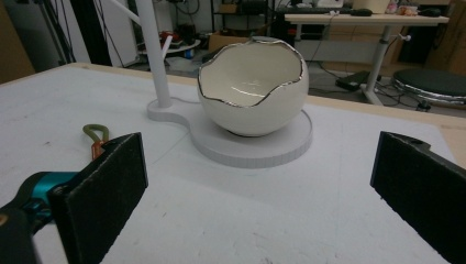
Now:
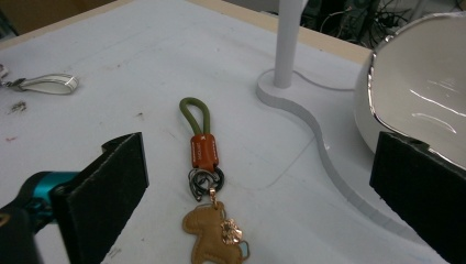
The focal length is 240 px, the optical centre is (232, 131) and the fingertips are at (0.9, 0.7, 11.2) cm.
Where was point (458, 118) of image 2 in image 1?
[263, 99]
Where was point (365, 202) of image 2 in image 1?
[222, 155]
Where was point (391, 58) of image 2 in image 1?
[214, 72]
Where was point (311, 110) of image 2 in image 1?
[183, 115]
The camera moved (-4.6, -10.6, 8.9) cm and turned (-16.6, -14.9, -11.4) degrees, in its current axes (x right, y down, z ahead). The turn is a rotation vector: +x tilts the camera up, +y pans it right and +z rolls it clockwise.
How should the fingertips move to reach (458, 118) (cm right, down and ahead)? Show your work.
Same point in image 1: (263, 99)
Lens distortion: small
Without the rotation = (263, 99) rotated by (16.6, 14.9, 11.4) degrees = (351, 33)
Disparity in x = 351 - 458 = -107 px
Pixels from centre = 351 - 232 = 119 px
Depth = (focal length * move right - pixels from centre * move ahead) / disparity = (240 * (-4.6) - 119 * 8.9) / (-107) = (-1104 - 1059.1) / (-107) = -2163.1 / (-107) = 20.2 cm
Right of the camera ~ 19.2 cm
Down from the camera ~ -1.1 cm
Offset = (right, down, depth) - fingertips = (19.2, -1.1, 20.2) - (0.9, 0.7, 11.2) = (18.3, -1.8, 9.0) cm
Between the fingers? no
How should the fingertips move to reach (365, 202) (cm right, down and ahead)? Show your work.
Same point in image 1: (222, 155)
Lens distortion: small
Without the rotation = (222, 155) rotated by (16.6, 14.9, 11.4) degrees = (288, 89)
Disparity in y = 89 - 202 = -113 px
Pixels from centre = 89 - 131 = -42 px
Depth = (focal length * move down - pixels from centre * move ahead) / disparity = (240 * (-10.6) - (-42) * 8.9) / (-113) = (-2544 - (-373.8)) / (-113) = -2170.2 / (-113) = 19.2 cm
Right of the camera = (x - centre x) * depth / focal length = (365 - 232) * 19.2 / 240 = 10.6 cm
Down from the camera = (y - centre y) * depth / focal length = (202 - 131) * 19.2 / 240 = 5.7 cm
Offset = (right, down, depth) - fingertips = (10.6, 5.7, 19.2) - (0.9, 0.7, 11.2) = (9.7, 5.0, 8.0) cm
Between the fingers? no
